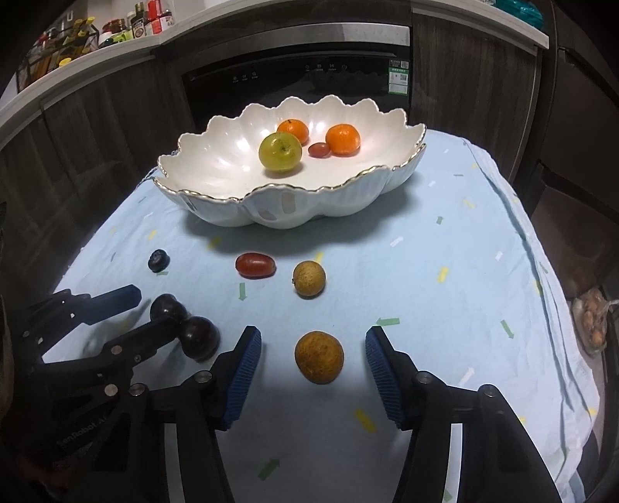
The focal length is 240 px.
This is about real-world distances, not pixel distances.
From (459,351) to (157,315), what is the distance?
0.20 m

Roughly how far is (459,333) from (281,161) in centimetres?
22.6

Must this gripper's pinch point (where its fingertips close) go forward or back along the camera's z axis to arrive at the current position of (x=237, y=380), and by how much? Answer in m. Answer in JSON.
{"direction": "back", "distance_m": 0.053}

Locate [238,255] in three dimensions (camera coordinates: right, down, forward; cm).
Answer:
(-6.2, -1.0, 19.0)

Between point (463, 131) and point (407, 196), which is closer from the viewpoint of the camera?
point (407, 196)

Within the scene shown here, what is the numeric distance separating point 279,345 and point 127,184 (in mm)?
571

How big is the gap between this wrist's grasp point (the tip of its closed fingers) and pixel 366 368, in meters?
0.04

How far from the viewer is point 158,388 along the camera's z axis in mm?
118

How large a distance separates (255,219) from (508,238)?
22.7 centimetres

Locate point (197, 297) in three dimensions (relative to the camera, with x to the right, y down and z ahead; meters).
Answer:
(-0.089, 0.023, 0.166)

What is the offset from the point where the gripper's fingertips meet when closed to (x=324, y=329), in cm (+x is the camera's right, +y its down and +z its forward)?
(0.6, 0.2, 1.2)

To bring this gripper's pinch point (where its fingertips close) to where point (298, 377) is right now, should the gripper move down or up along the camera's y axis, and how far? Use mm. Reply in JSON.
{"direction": "down", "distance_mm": 25}

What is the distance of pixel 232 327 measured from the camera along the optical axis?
14.7cm

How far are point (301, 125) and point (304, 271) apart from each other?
0.24 meters

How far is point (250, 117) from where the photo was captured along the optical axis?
29.7 centimetres

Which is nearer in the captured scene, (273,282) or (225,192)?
(273,282)

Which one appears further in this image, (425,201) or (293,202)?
(425,201)

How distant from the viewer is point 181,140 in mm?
232

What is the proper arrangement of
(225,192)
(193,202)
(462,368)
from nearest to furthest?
1. (462,368)
2. (193,202)
3. (225,192)

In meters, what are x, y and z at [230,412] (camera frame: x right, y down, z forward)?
(-0.027, 0.047, 0.063)

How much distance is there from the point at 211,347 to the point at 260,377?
0.04 meters

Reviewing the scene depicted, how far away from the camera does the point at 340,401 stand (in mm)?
112

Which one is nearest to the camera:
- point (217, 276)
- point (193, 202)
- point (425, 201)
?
point (193, 202)

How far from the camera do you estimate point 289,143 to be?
0.749ft

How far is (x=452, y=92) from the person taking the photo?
35.0 centimetres

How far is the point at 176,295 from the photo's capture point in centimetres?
16.8

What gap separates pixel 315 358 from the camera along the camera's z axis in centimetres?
11.2
